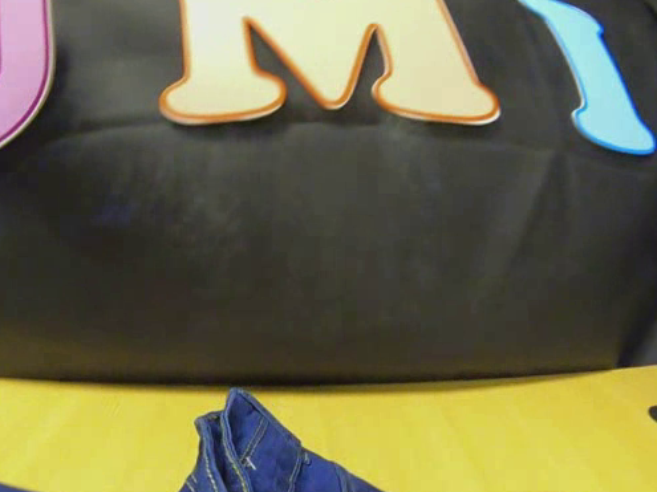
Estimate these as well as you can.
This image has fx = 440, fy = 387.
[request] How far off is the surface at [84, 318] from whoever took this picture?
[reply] 0.465 meters
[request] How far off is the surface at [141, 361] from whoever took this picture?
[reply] 0.488 meters
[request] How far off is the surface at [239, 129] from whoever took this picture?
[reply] 0.435 meters
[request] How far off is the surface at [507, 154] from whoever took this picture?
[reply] 0.487 meters
